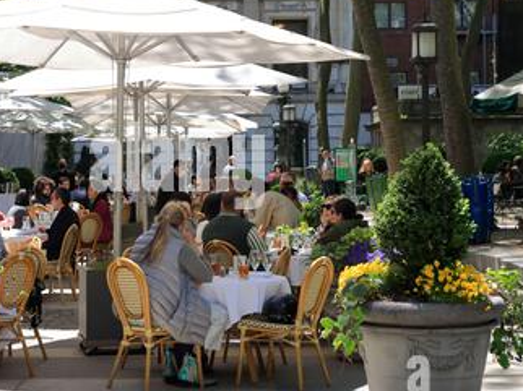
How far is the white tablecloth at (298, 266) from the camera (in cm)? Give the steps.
Edges: (309, 250), (292, 286)
Physical size ≈ 39.1 cm
Size in pixels = √((309 - 292)² + (286 - 250)²) = 40 px
Focal length ≈ 1380 px
Distance from the camera = focal length × physical size / size in pixels = 1380 × 39.1 / 40 = 1349.0 cm
